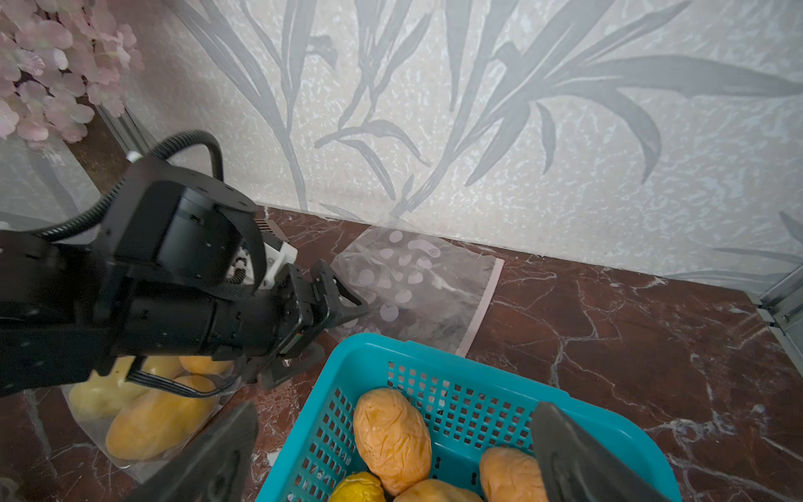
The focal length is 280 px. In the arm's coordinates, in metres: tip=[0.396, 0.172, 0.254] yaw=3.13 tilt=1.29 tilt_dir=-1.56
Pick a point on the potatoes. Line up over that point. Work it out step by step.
Potatoes: pixel (391, 439)
Spot straight below the gripper: below the image
Offset right in the image: about -0.010 m
Offset up in the image: about 0.043 m
Image right, in the arm's axes = (cos(yaw), sin(yaw)) = (cos(3.13), sin(3.13)) = (-1.000, 0.012)
Image up, in the arm's axes = (-sin(yaw), cos(yaw)) = (-0.012, -1.000)
Move = offset right * image right + offset up * image up = -0.010 * (-1.000, 0.012) + 0.043 * (-0.012, -1.000) = (0.009, -0.043) m
New position = tip + move = (0.396, 0.172) + (0.009, -0.043) = (0.405, 0.129) m
Distance to move = sqrt(0.009^2 + (-0.043)^2) = 0.044 m
Lined up already (within 0.02 m)? 0.044 >= 0.02, so no
